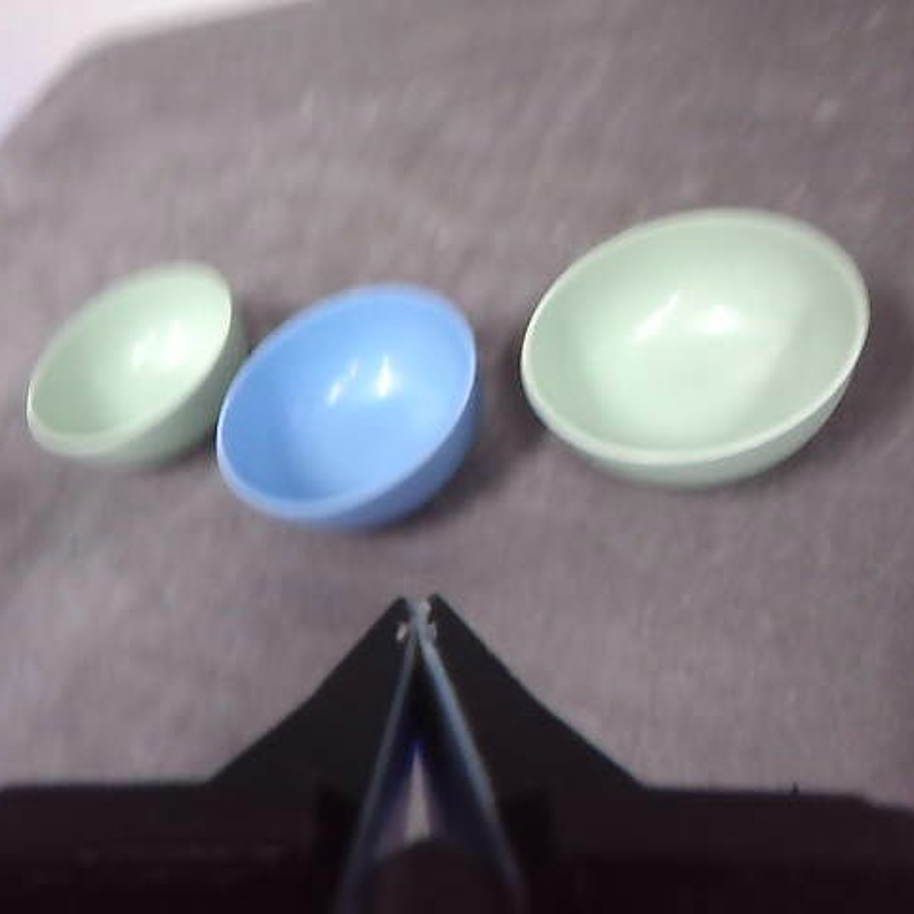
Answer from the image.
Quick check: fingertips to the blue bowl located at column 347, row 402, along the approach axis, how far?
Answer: It's 13.5 inches.
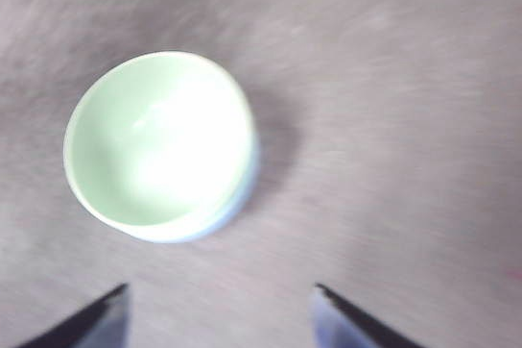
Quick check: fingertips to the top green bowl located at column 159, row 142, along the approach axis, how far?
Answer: It's 10.9 inches.
